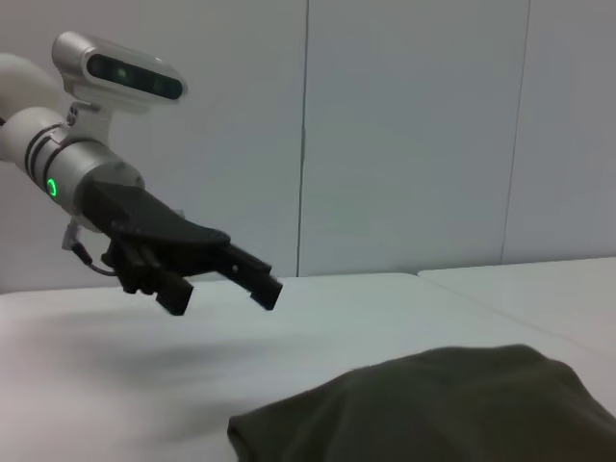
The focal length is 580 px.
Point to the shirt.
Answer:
[432, 404]

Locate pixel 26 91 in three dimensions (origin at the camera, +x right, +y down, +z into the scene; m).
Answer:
(-0.260, -0.127, 0.534)

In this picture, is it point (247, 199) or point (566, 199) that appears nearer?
point (247, 199)

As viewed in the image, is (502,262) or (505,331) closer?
(505,331)

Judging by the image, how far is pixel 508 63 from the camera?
953 millimetres

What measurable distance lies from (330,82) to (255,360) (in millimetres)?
450

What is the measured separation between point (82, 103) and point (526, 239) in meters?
0.80

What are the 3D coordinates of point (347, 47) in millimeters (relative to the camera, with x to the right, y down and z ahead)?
(49, -266, 843)

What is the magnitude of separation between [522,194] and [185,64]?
60.9 cm

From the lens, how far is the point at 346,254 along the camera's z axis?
0.92 m

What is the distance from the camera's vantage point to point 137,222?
0.43 metres

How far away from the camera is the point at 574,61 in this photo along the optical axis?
100.0cm

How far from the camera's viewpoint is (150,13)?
2.417 feet

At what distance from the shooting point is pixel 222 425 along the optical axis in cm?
43.6

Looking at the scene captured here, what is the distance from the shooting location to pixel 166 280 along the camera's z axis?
0.40m

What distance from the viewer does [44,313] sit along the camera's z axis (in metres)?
0.67

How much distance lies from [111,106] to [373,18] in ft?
1.53

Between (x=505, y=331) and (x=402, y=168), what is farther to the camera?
(x=402, y=168)
